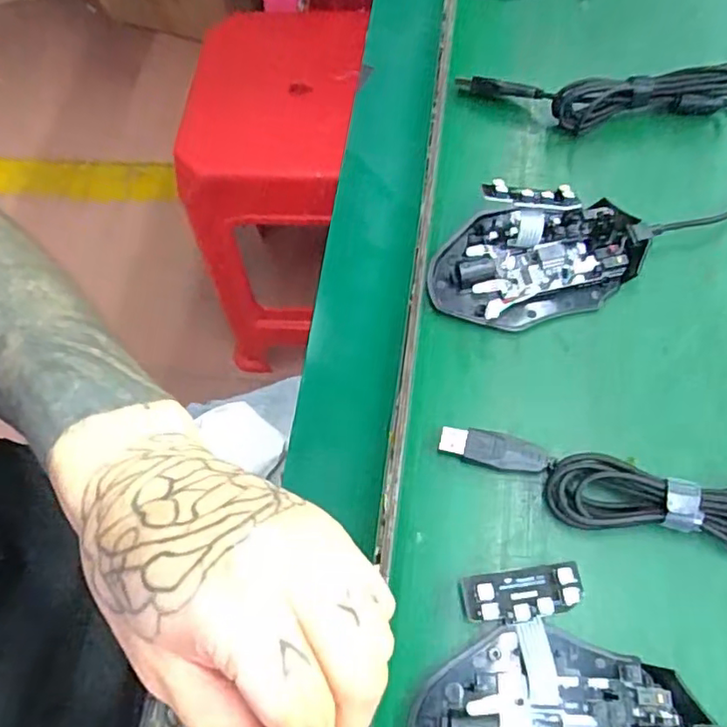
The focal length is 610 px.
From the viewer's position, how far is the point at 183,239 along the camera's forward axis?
1.541 m

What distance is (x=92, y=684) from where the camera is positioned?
308 mm

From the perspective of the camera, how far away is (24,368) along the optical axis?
0.243 meters

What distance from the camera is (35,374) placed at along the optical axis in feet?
0.785

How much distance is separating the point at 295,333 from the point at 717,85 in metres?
0.763

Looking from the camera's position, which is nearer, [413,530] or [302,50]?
[413,530]

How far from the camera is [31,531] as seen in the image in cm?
32.2

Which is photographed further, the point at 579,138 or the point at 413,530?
the point at 579,138

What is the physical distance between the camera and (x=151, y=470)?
0.209 m

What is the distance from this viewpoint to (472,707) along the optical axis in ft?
0.788

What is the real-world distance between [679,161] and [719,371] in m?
0.151

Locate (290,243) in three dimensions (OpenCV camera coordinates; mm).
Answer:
(-149, -246, 1271)

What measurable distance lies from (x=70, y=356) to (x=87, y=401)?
0.093 feet

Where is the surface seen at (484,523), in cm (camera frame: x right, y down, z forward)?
(5.8, 7.6, 28.5)

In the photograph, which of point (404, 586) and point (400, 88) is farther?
point (400, 88)

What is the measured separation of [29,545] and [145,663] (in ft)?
0.570

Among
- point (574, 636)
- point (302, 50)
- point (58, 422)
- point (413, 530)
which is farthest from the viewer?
point (302, 50)

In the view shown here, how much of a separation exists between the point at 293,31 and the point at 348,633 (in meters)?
0.916

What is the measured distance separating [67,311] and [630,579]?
0.277m

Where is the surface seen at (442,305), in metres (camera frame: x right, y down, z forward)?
(0.044, -0.032, 0.337)

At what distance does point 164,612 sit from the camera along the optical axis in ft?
0.548

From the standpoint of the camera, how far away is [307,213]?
2.683 ft

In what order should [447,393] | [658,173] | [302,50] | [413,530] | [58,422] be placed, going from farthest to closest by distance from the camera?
[302,50], [658,173], [447,393], [413,530], [58,422]
